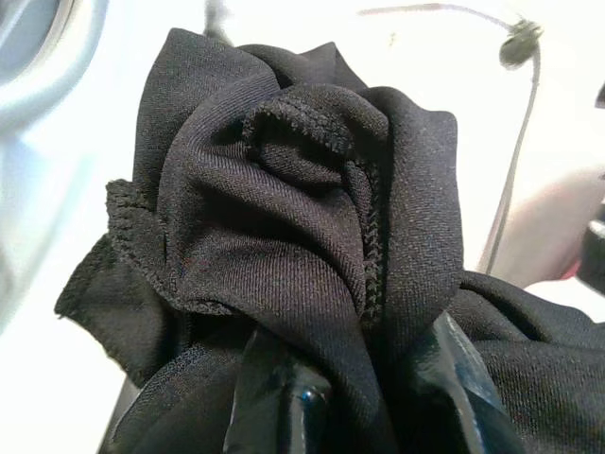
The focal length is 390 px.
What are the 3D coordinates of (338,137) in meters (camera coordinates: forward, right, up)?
(0.070, 0.006, 0.016)

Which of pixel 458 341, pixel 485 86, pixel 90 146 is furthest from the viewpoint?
pixel 485 86

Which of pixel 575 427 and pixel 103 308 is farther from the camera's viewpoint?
pixel 103 308

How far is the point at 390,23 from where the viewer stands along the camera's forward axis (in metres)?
0.39

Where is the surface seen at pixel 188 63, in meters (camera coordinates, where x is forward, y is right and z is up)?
(0.098, -0.030, 0.041)

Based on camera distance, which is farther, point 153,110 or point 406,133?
point 153,110

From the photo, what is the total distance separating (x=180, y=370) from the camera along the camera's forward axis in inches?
3.31

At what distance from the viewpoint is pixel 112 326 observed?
10.5 cm

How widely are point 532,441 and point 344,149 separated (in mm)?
67

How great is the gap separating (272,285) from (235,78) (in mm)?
53

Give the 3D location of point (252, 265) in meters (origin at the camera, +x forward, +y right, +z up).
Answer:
(0.069, -0.010, -0.007)

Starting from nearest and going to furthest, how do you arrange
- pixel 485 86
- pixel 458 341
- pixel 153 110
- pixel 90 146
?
pixel 458 341, pixel 153 110, pixel 90 146, pixel 485 86

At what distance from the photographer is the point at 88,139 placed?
21.4cm

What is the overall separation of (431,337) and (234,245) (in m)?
0.04

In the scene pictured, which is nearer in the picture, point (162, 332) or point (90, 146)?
point (162, 332)

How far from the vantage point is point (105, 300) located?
0.11 m

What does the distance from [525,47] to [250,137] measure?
41.1 cm

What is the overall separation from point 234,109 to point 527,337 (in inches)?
3.54

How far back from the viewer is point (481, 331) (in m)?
0.10

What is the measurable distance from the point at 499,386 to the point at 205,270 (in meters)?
0.07

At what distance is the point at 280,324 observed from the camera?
6.1cm

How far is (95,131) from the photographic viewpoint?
218 mm

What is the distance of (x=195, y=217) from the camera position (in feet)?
0.26
